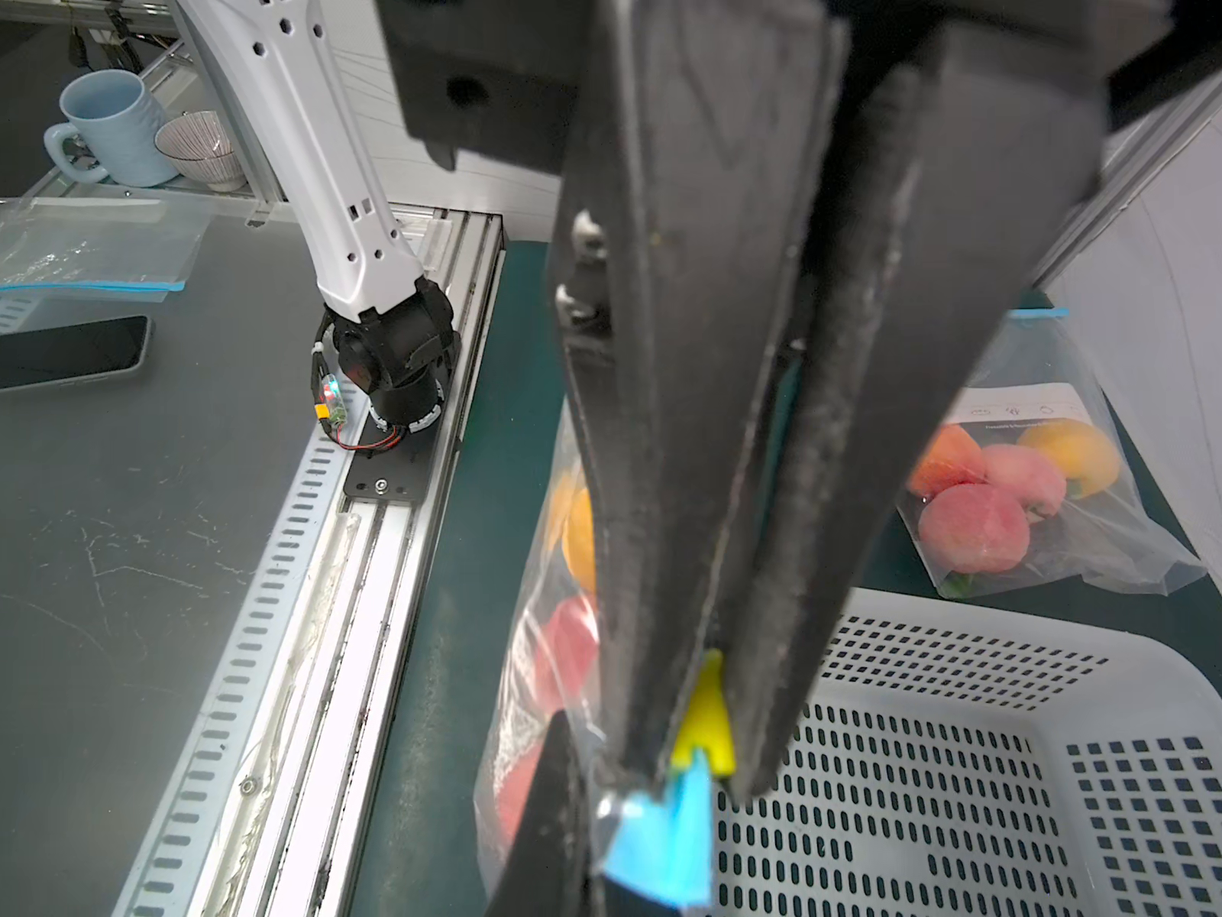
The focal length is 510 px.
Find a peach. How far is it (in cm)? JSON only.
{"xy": [971, 523], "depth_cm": 42.5}
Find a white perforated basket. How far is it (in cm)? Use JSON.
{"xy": [1022, 769], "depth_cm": 38.6}
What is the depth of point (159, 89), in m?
0.701
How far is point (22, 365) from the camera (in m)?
0.514
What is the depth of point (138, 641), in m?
0.393
